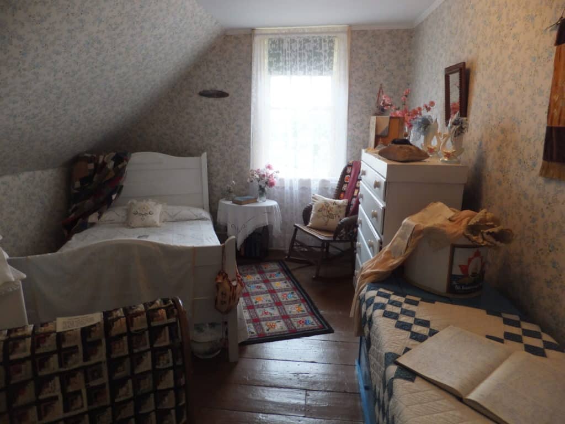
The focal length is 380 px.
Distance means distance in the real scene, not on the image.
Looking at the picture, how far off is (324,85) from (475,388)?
3.53 m

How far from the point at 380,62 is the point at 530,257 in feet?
9.68

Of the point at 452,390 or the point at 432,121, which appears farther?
the point at 432,121

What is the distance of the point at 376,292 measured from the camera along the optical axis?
5.52 ft

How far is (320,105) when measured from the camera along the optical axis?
13.5 feet

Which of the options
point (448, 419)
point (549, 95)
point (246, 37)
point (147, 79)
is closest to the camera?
point (448, 419)

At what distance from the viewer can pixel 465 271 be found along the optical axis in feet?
5.36

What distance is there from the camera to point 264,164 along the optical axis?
430 centimetres

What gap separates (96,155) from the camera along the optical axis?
3.80 metres

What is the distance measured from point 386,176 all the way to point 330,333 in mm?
1258

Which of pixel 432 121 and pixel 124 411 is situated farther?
pixel 432 121

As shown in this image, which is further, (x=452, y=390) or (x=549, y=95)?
(x=549, y=95)

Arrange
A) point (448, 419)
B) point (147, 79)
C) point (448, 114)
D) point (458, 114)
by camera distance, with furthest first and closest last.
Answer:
point (147, 79) > point (448, 114) > point (458, 114) > point (448, 419)

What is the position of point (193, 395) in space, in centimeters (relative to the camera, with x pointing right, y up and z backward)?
(-25, -52, -108)

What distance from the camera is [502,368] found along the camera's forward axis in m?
1.12

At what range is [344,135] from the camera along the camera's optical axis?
161 inches

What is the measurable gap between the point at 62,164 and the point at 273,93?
2.21 meters

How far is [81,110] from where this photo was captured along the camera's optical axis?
295cm

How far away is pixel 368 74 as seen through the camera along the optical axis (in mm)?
4008

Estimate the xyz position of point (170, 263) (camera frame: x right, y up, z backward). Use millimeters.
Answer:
(-594, -271, -2045)

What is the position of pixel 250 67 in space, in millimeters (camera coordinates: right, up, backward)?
(-348, 1554, -4141)

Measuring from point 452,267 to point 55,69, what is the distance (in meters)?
2.39

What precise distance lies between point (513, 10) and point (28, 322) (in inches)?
106
